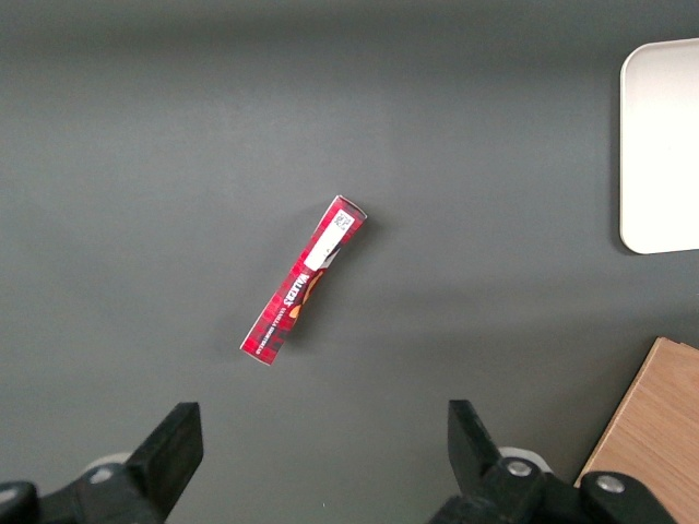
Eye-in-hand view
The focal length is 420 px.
The depth of the spot at (x=19, y=342) is 57.5 cm.
From where the picture was taken, the spot at (x=26, y=105) is about 52.5 cm away.
Between the spot at (x=389, y=414) and the spot at (x=494, y=497), the one lying at greater depth is the spot at (x=389, y=414).
From the camera's viewpoint, the farther of the spot at (x=4, y=295) and the spot at (x=197, y=487) is the spot at (x=197, y=487).
